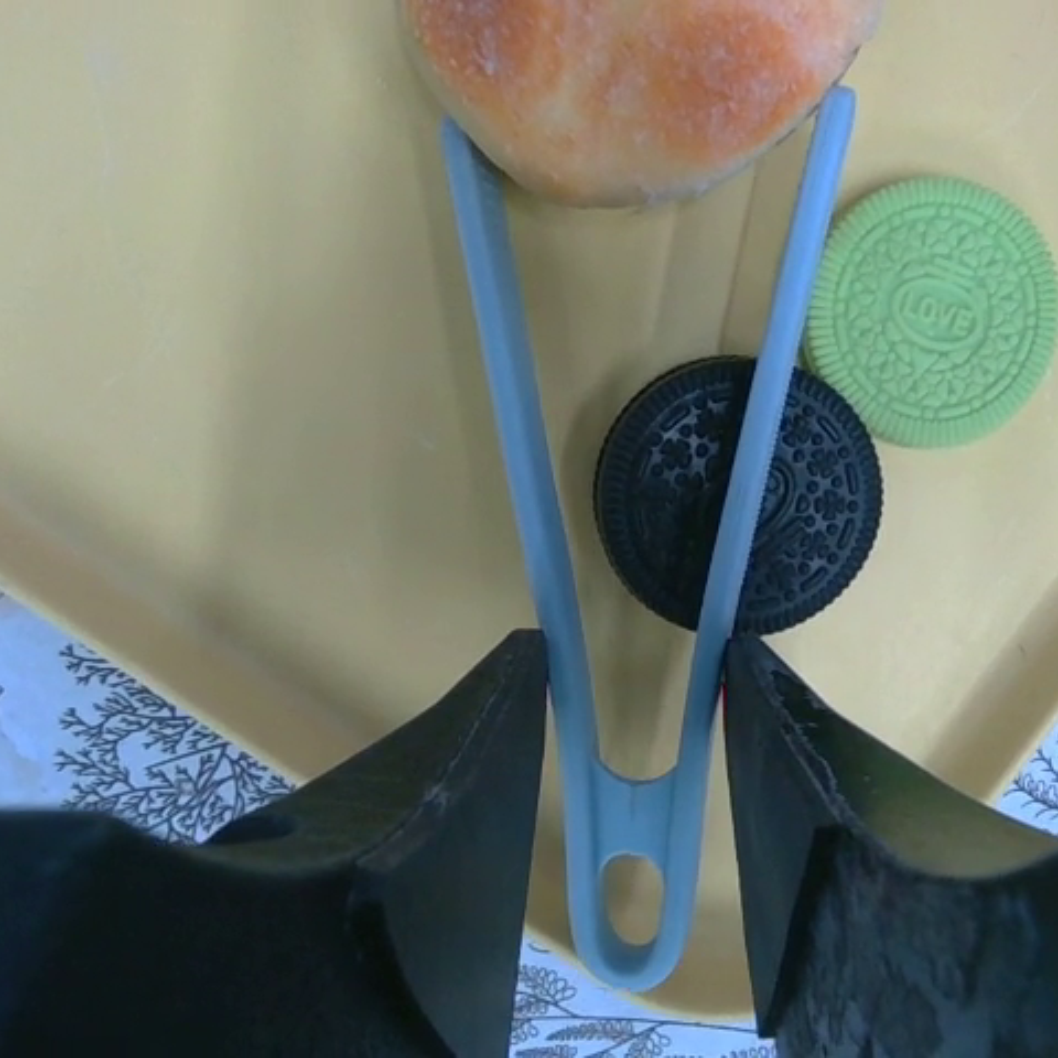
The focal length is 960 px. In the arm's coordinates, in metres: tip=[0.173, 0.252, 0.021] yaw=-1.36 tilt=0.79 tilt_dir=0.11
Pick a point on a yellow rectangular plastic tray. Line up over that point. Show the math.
Yellow rectangular plastic tray: pixel (82, 296)
Going straight down, the gripper lands at: (626, 637)
Offset right in the image ≈ -0.085 m
Offset up in the image ≈ 0.057 m
Image right, in the arm's axes = (cos(yaw), sin(yaw)) = (cos(-1.36), sin(-1.36)) = (0.209, -0.978)
Image up, in the arm's axes = (-sin(yaw), cos(yaw)) = (0.978, 0.209)
Move = offset right × image right + offset up × image up = -0.085 × (0.209, -0.978) + 0.057 × (0.978, 0.209) = (0.038, 0.095) m
Target = tip + move = (0.173, 0.252) + (0.038, 0.095) = (0.211, 0.347) m
Length of the move = √(0.038² + 0.095²) = 0.102 m
Lined up already (within 0.02 m)? 0.102 ≥ 0.02, so no
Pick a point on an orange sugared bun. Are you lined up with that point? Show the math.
Orange sugared bun: pixel (620, 98)
Going straight down, the gripper lands at: (626, 637)
Offset right in the image ≈ -0.003 m
Offset up in the image ≈ 0.078 m
Image right, in the arm's axes = (cos(yaw), sin(yaw)) = (cos(-1.36), sin(-1.36)) = (0.209, -0.978)
Image up, in the arm's axes = (-sin(yaw), cos(yaw)) = (0.978, 0.209)
Move = offset right × image right + offset up × image up = -0.003 × (0.209, -0.978) + 0.078 × (0.978, 0.209) = (0.076, 0.019) m
Target = tip + move = (0.173, 0.252) + (0.076, 0.019) = (0.249, 0.271) m
Length of the move = √(0.076² + 0.019²) = 0.078 m
Lined up (within 0.02 m)? 0.078 ≥ 0.02, so no
